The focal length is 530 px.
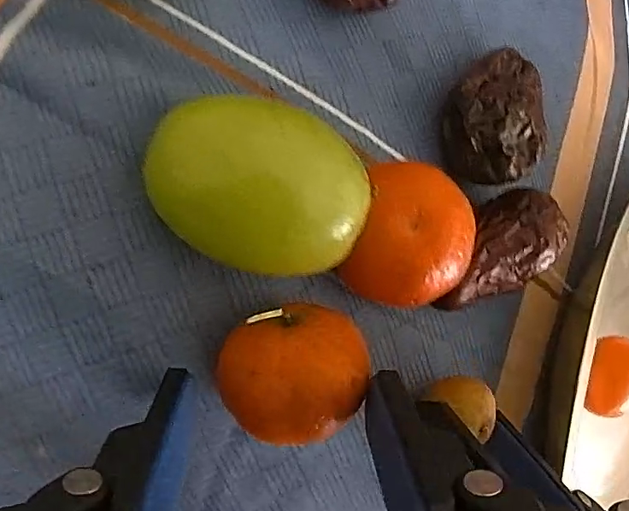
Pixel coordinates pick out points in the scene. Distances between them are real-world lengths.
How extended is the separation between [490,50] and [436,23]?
1.06 inches

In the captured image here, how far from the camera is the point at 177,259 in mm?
125

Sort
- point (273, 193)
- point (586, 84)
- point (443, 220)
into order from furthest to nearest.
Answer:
point (586, 84), point (443, 220), point (273, 193)

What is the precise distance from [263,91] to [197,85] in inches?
0.73

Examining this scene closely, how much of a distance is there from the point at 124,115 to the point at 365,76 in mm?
74

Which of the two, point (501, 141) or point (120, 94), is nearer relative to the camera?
point (120, 94)

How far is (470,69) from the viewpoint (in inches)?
6.41

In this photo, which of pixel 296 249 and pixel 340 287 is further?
pixel 340 287

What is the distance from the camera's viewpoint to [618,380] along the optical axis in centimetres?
18.6

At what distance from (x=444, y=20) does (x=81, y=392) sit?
0.165 m

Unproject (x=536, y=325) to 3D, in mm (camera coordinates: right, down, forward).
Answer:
(88, 28, 193)

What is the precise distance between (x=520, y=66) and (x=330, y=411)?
135 millimetres

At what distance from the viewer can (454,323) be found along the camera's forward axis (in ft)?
0.557

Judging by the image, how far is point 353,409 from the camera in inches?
4.61

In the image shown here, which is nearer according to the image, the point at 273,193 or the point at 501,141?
the point at 273,193

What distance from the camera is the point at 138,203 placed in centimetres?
12.0

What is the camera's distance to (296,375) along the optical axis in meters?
0.110

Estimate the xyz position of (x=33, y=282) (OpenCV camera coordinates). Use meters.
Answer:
(-0.063, 0.006, 0.107)

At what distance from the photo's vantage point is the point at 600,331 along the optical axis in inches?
8.65

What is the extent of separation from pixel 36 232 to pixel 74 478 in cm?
5.9

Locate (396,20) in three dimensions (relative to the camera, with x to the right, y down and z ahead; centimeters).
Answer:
(2.9, -7.8, 16.2)

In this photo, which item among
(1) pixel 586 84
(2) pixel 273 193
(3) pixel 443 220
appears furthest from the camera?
(1) pixel 586 84

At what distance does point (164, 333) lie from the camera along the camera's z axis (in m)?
0.122
